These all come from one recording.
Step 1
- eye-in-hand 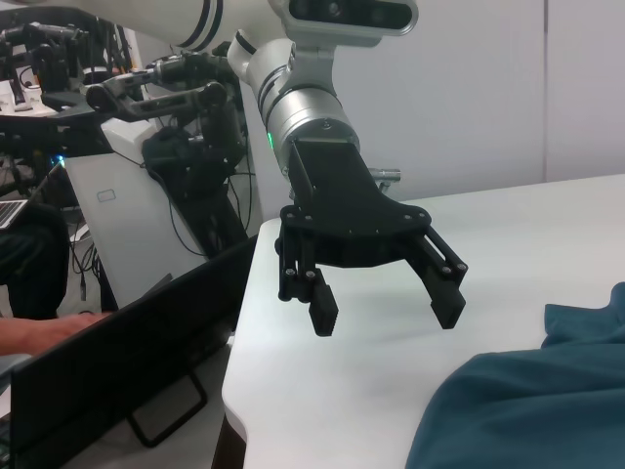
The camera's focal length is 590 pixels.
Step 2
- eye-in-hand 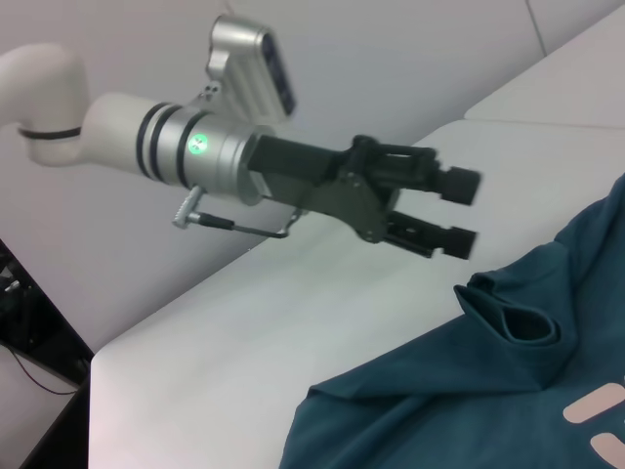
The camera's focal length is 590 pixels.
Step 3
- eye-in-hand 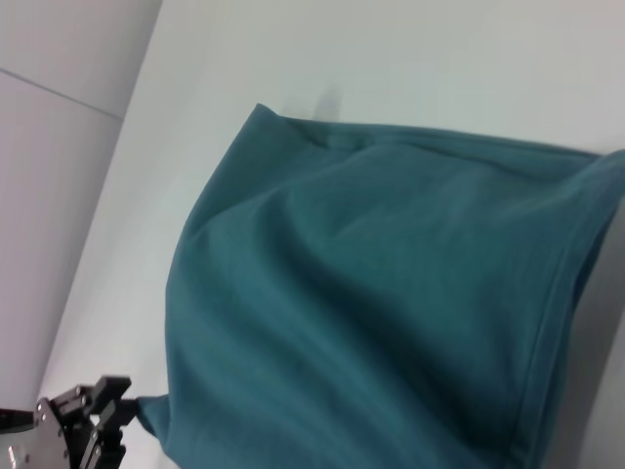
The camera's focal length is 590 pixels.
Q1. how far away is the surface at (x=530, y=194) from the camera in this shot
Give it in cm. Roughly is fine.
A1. Around 25 centimeters

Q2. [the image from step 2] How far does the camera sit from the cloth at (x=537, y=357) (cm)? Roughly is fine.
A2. Around 36 centimeters

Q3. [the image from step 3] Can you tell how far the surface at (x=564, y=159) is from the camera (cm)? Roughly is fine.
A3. Around 25 centimeters

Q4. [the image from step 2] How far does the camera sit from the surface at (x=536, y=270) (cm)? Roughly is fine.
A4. Around 42 centimeters

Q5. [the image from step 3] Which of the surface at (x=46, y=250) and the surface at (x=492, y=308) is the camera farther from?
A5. The surface at (x=46, y=250)

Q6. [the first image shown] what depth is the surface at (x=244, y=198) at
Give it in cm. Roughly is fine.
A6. Around 194 centimeters

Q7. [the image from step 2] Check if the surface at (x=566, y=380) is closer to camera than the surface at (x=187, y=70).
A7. Yes

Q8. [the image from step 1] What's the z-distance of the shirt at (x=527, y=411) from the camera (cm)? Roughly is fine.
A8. Around 35 centimeters

